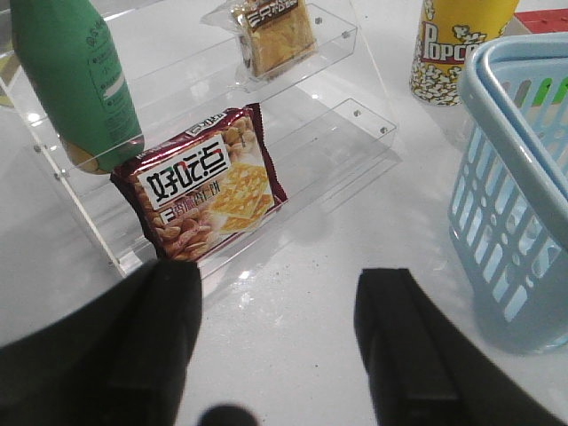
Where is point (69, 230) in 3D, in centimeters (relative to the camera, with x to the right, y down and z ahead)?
(-22.6, 3.9, 46.1)

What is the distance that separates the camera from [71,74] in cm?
30.4

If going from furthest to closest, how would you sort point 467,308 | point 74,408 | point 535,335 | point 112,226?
point 112,226 → point 467,308 → point 535,335 → point 74,408

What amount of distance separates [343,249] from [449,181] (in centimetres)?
15.9

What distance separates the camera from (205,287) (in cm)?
41.3

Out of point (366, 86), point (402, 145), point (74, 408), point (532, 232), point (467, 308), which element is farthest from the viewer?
point (366, 86)

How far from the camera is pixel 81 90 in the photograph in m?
0.31

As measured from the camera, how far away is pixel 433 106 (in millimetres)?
590

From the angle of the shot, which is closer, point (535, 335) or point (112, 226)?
point (535, 335)

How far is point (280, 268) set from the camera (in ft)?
1.40

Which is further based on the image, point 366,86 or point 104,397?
point 366,86

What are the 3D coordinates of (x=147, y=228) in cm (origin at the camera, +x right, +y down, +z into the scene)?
(-11.7, 3.0, 37.2)

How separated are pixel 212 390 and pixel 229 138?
0.21 m

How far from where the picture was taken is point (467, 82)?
1.069ft

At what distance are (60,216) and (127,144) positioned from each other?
17.0 cm

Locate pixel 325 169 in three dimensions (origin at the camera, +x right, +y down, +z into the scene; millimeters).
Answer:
(48, -28, 516)

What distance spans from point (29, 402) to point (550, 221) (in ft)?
0.87

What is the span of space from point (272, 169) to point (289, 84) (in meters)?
0.10

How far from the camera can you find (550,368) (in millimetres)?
362

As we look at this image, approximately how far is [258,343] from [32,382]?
0.33 meters

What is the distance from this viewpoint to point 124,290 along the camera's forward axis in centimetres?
9.5

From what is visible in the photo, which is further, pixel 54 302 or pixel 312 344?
pixel 54 302

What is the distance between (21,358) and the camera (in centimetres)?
7.3
